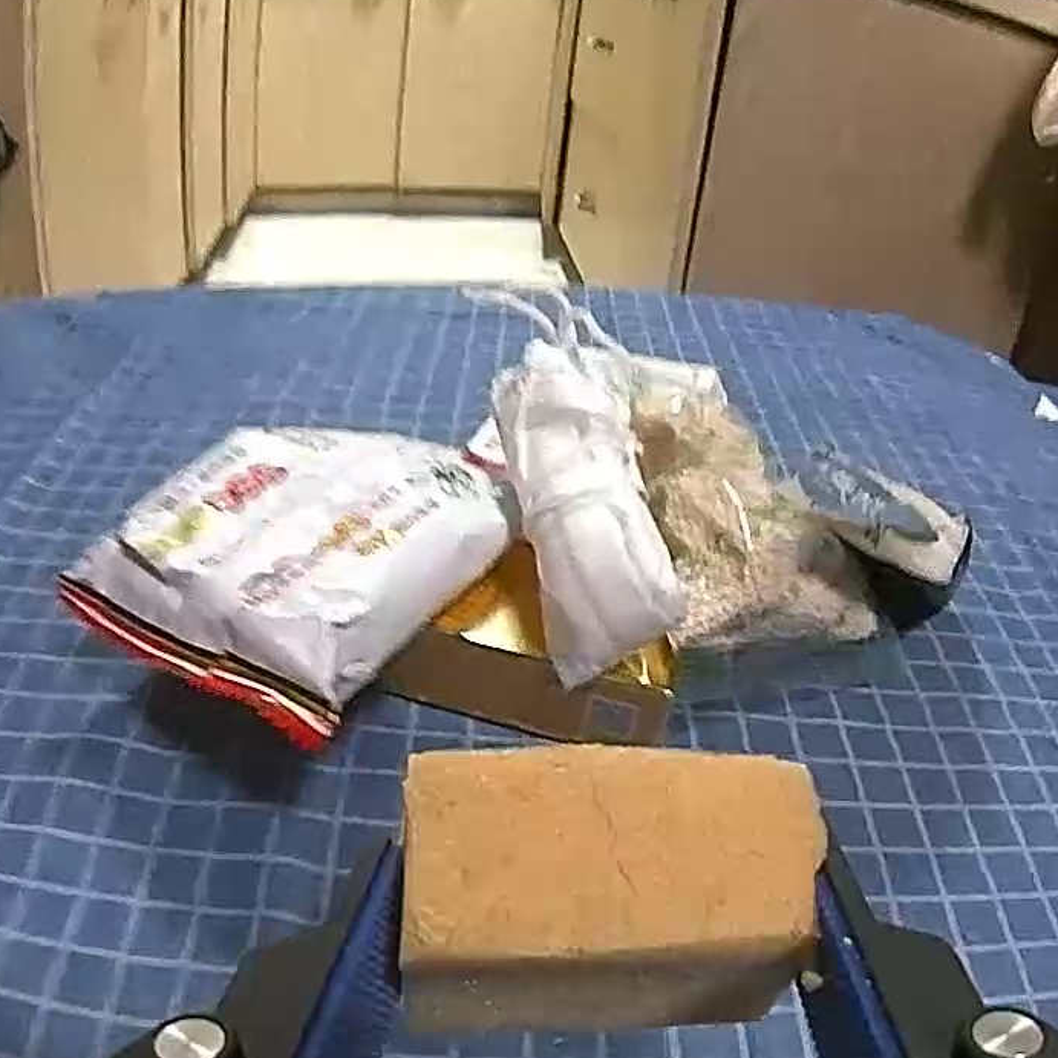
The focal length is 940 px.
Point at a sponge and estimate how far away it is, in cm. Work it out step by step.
Location: (605, 882)
Edge pixels: (402, 885), (816, 889)
Apparent size = sqrt((816 - 402)^2 + (889 - 885)^2) = 414 px
Real size: about 4.6 cm
Distance = focal length * real size / apparent size = 940 * 4.6 / 414 = 10.4 cm
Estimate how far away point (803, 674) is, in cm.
24.2
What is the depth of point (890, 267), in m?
1.122
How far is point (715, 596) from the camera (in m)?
0.194
